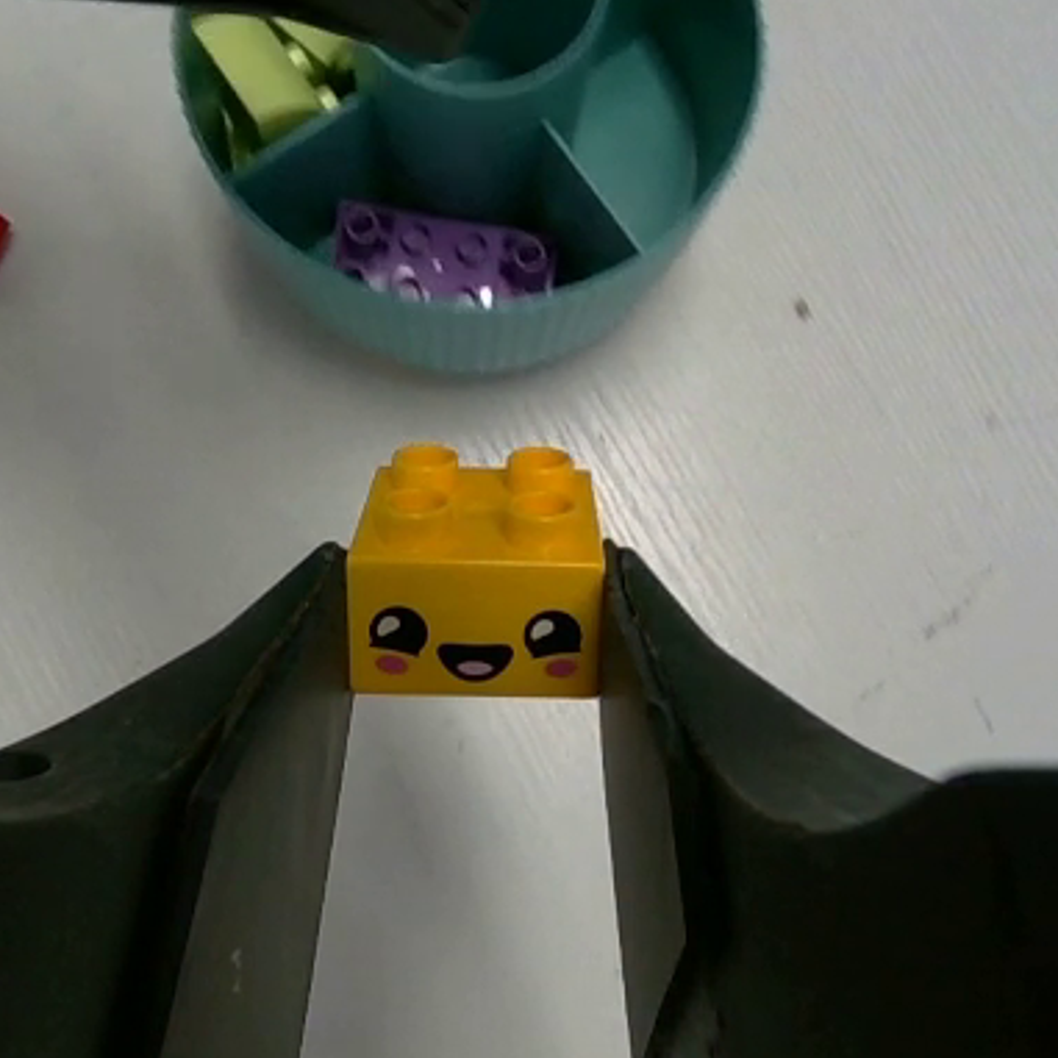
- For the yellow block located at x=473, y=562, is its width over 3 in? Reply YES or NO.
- NO
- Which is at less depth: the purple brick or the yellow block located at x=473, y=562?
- the yellow block
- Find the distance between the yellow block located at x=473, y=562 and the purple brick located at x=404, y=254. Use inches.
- 7.0 in
